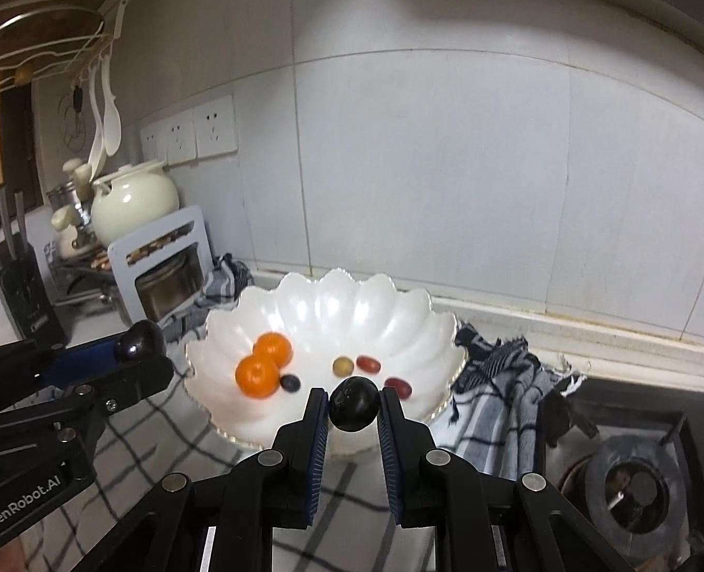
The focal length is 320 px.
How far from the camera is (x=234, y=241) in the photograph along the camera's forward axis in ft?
1.697

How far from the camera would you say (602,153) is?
0.255 meters

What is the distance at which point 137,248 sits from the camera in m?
0.367

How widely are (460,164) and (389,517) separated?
36.0cm

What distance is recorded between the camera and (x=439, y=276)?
0.411m

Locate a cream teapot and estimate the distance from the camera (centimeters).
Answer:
[135,202], 38.6 centimeters

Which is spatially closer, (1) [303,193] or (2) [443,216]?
(2) [443,216]

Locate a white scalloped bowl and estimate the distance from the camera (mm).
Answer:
(327, 306), 425 mm

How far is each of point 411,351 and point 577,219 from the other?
257 mm

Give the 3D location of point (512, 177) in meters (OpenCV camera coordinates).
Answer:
(0.181, -0.126, 0.317)

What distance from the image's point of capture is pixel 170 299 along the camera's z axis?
0.464 metres

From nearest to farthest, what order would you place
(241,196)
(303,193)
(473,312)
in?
(473,312) → (303,193) → (241,196)

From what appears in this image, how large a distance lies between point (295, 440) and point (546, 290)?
383 millimetres

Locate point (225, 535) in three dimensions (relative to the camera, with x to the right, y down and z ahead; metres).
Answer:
(-0.026, 0.049, 0.046)

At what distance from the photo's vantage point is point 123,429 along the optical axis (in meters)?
0.272

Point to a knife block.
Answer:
(20, 286)

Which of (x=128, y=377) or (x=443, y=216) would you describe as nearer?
(x=128, y=377)

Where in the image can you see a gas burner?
(634, 494)

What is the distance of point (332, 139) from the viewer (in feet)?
1.240

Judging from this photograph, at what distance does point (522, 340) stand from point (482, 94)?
0.966ft

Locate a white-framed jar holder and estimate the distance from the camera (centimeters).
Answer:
(166, 265), 44.2 centimeters

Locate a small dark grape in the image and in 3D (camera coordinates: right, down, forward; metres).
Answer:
[289,383], at (-0.066, 0.101, 0.321)

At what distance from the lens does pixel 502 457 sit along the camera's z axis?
218mm
